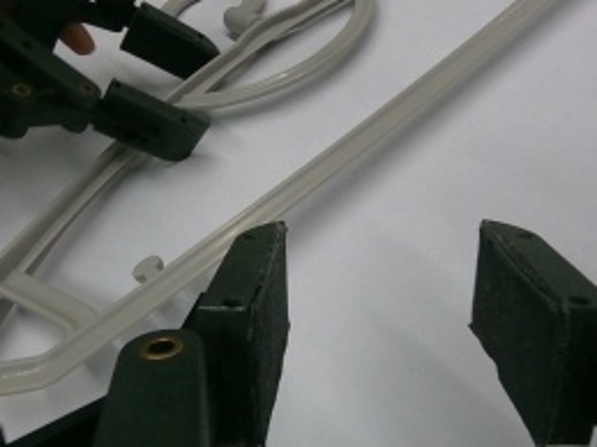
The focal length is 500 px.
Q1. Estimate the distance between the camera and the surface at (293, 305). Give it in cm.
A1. 16.3 centimetres

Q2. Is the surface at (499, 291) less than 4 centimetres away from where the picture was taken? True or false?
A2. False

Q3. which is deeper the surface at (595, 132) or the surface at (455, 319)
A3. The surface at (595, 132)

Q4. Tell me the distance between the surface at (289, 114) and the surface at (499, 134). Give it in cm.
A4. 8.9 centimetres

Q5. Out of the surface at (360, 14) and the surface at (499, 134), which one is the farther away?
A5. The surface at (360, 14)

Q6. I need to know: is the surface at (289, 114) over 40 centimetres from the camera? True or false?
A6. False

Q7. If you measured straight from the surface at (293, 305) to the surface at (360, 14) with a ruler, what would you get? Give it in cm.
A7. 15.4 centimetres

